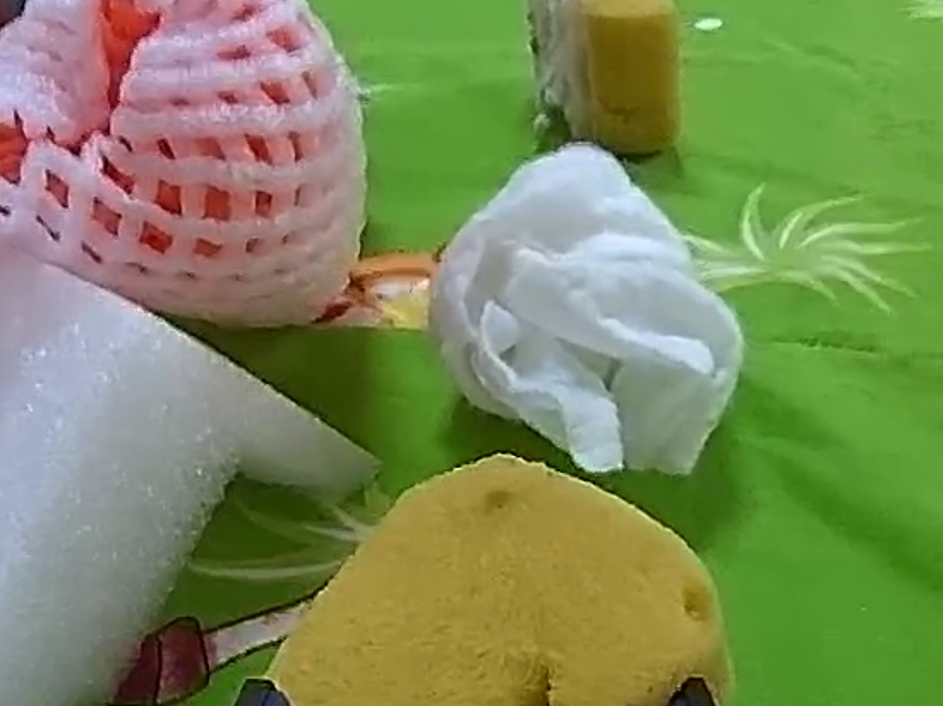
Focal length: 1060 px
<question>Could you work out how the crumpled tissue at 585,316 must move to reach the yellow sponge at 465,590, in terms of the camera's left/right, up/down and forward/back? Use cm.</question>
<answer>Left 1.9cm, down 3.9cm, back 4.5cm</answer>
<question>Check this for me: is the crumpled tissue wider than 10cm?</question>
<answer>No</answer>
